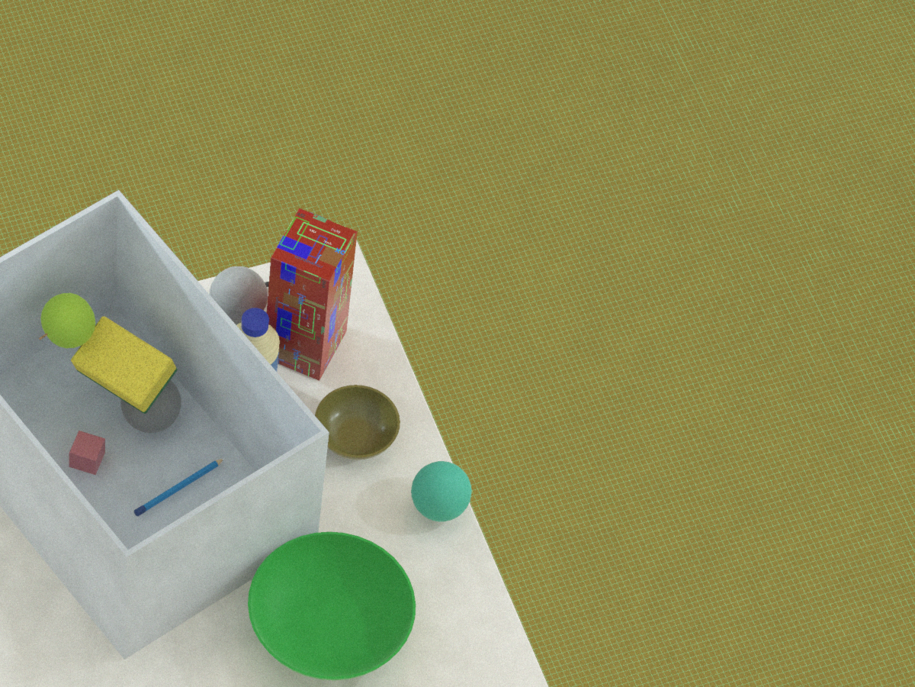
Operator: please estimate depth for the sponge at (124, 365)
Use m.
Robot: About 4.07 m.
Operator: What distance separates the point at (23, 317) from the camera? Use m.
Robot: About 4.11 m.
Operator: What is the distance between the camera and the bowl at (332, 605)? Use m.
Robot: About 4.04 m.
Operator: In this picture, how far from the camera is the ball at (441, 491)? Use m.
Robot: About 4.06 m.
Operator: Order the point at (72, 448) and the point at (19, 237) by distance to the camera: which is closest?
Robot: The point at (72, 448).
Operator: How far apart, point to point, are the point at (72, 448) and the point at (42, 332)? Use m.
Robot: About 0.15 m.
